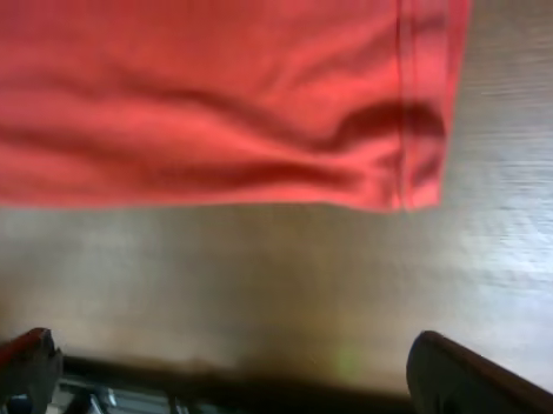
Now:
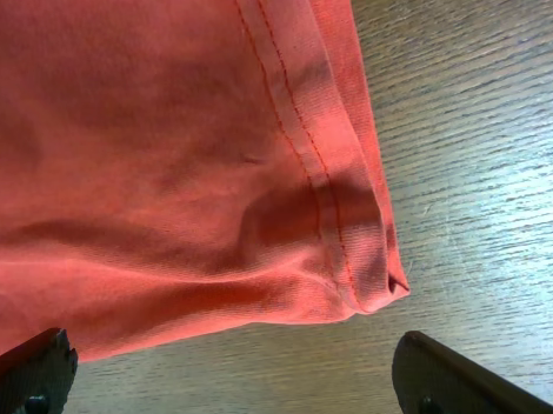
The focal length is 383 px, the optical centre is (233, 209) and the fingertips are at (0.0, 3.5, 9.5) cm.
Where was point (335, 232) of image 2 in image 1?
[408, 144]
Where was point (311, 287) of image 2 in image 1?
[375, 182]
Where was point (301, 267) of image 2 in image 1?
[374, 166]
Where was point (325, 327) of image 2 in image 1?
[368, 217]
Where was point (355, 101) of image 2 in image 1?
[453, 52]
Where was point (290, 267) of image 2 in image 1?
[365, 164]
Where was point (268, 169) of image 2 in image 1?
[375, 87]
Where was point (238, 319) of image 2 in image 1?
[314, 194]
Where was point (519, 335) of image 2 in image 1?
[503, 254]
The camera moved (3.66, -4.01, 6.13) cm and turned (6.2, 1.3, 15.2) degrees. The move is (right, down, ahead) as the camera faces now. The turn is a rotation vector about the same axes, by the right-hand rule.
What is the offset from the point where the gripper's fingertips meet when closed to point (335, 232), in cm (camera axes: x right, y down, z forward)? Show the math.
Same point in image 1: (408, 144)
Lens distortion: small
Without the rotation = (408, 144) rotated by (-6.2, -1.3, -15.2) degrees = (378, 145)
Shift in y = 145 - 232 = -87 px
Pixels from centre = 145 - 209 = -64 px
Depth = (focal length * move down - pixels from centre * move ahead) / shift = (383 * (-4.01) - (-64) * 6.13) / (-87) = (-1535.83 - (-392.32)) / (-87) = -1143.51 / (-87) = 13.1 cm
Right of the camera = (x - centre x) * depth / focal length = (335 - 233) * 13.1 / 383 = 3.5 cm
Down from the camera = (y - centre y) * depth / focal length = (232 - 209) * 13.1 / 383 = 0.8 cm
From the fingertips = (right, down, depth) - fingertips = (3.5, 0.8, 13.1) - (0.0, 3.5, 9.5) = (3.5, -2.7, 3.6) cm
Between the fingers? no
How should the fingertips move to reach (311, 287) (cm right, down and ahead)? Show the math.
Same point in image 1: (375, 182)
Lens distortion: small
Without the rotation = (375, 182) rotated by (-6.2, -1.3, -15.2) degrees = (358, 188)
Shift in y = 188 - 287 = -99 px
Pixels from centre = 188 - 209 = -21 px
Depth = (focal length * move down - pixels from centre * move ahead) / shift = (383 * (-4.01) - (-21) * 6.13) / (-99) = (-1535.83 - (-128.73)) / (-99) = -1407.1 / (-99) = 14.2 cm
Right of the camera = (x - centre x) * depth / focal length = (311 - 233) * 14.2 / 383 = 2.9 cm
Down from the camera = (y - centre y) * depth / focal length = (287 - 209) * 14.2 / 383 = 2.9 cm
From the fingertips = (right, down, depth) - fingertips = (2.9, 2.9, 14.2) - (0.0, 3.5, 9.5) = (2.9, -0.6, 4.7) cm
Between the fingers? no
